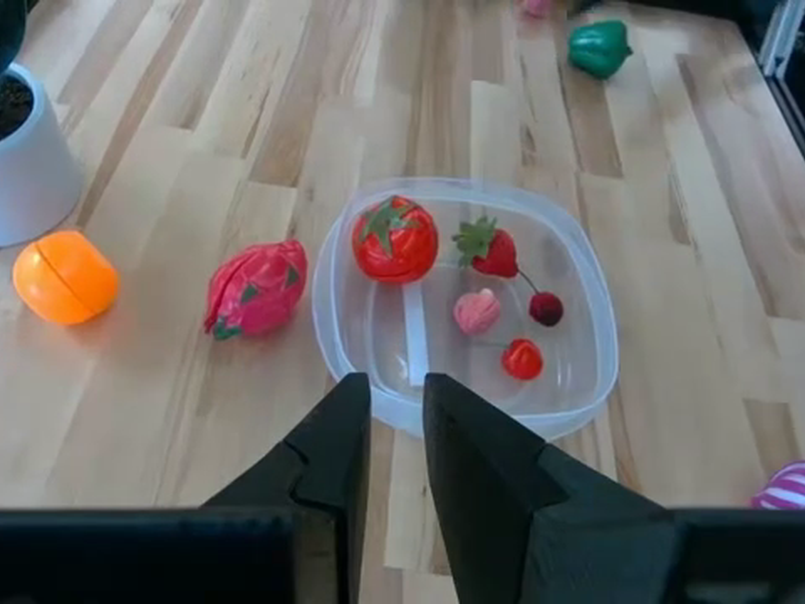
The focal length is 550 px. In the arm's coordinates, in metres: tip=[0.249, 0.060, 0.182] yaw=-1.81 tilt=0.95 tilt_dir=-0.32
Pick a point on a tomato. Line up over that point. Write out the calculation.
Tomato: pixel (393, 239)
Going straight down, the gripper lands at: (339, 567)
Offset right in the image ~ 0.022 m
Offset up in the image ~ 0.158 m
Image right, in the arm's axes = (cos(yaw), sin(yaw)) = (cos(-1.81), sin(-1.81)) = (-0.237, -0.972)
Image up, in the arm's axes = (-sin(yaw), cos(yaw)) = (0.972, -0.237)
Move = offset right * image right + offset up * image up = 0.022 * (-0.237, -0.972) + 0.158 * (0.972, -0.237) = (0.148, -0.059) m
Goal = tip + move = (0.249, 0.060) + (0.148, -0.059) = (0.397, 0.001) m
Length of the move = sqrt(0.148**2 + (-0.059)**2) = 0.159 m
Lined up already (within 0.02 m)? 0.159 >= 0.02, so no
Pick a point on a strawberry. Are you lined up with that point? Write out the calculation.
Strawberry: pixel (488, 247)
Going straight down, the gripper lands at: (339, 567)
Offset right in the image ~ 0.091 m
Offset up in the image ~ 0.184 m
Image right, in the arm's axes = (cos(yaw), sin(yaw)) = (cos(-1.81), sin(-1.81)) = (-0.237, -0.972)
Image up, in the arm's axes = (-sin(yaw), cos(yaw)) = (0.972, -0.237)
Move = offset right * image right + offset up * image up = 0.091 * (-0.237, -0.972) + 0.184 * (0.972, -0.237) = (0.157, -0.132) m
Goal = tip + move = (0.249, 0.060) + (0.157, -0.132) = (0.406, -0.072) m
Length of the move = sqrt(0.157**2 + (-0.132)**2) = 0.205 m
Lined up (within 0.02 m)? 0.205 >= 0.02, so no
